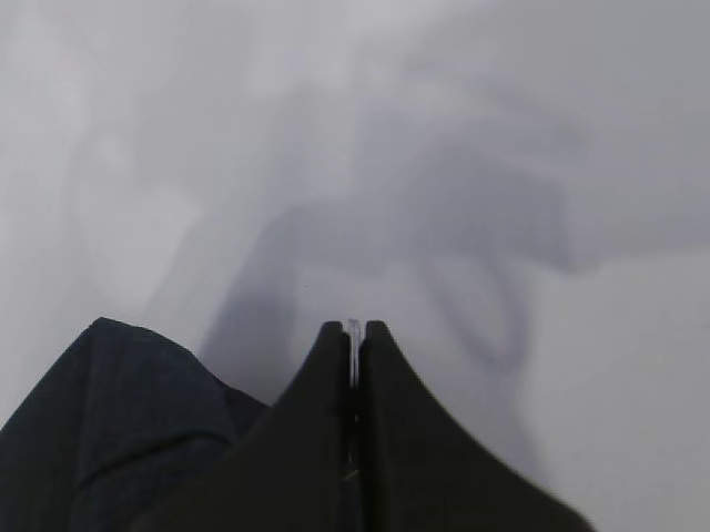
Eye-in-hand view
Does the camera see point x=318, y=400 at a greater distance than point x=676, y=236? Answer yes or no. no
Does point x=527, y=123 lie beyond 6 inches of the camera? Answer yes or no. yes
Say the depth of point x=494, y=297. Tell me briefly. Looks like 7.3 inches.
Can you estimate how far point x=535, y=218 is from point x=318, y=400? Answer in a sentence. I'd say 4.7 inches.
